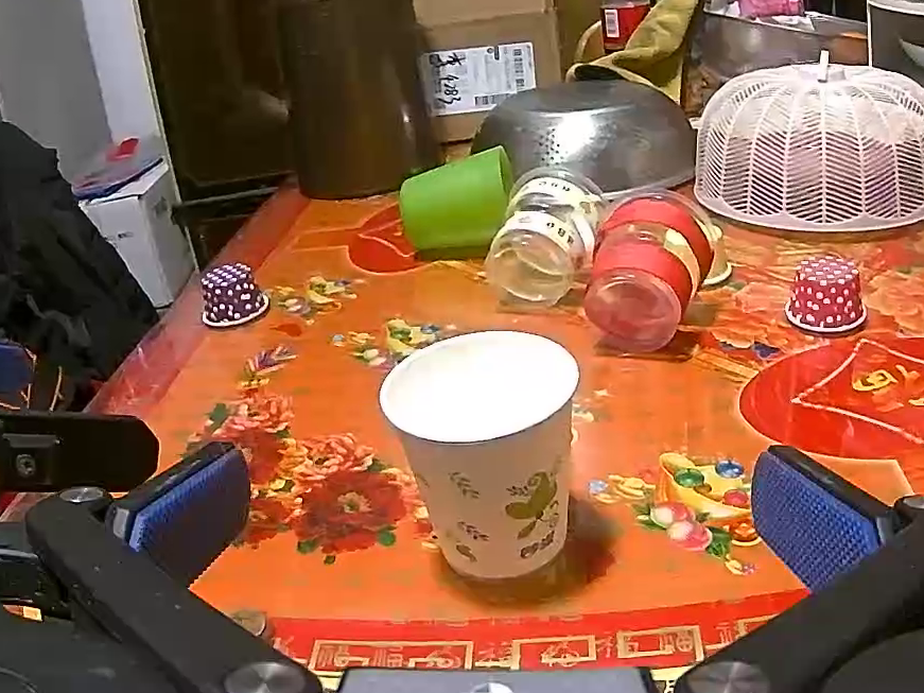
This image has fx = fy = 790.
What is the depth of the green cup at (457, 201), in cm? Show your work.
Actual span ≈ 6.8 cm
Edge pixels: (446, 164), (473, 250)
Apparent span = √((473 − 446)² + (250 − 164)²) = 90 px
Depth = focal length × actual span / apparent span = 790 × 6.8 / 90 = 59.7 cm
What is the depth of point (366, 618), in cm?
28.7
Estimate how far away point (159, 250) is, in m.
1.385
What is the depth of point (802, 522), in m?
0.108
